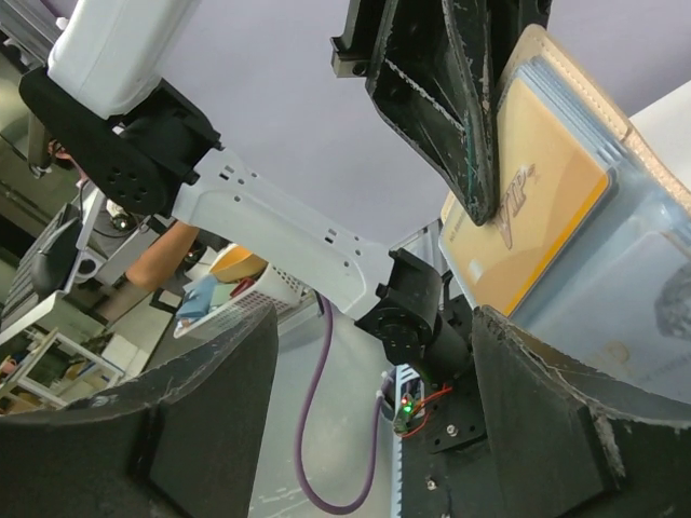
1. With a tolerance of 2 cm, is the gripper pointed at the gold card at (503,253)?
no
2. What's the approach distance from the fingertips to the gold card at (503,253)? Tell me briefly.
Roughly 3.3 cm.
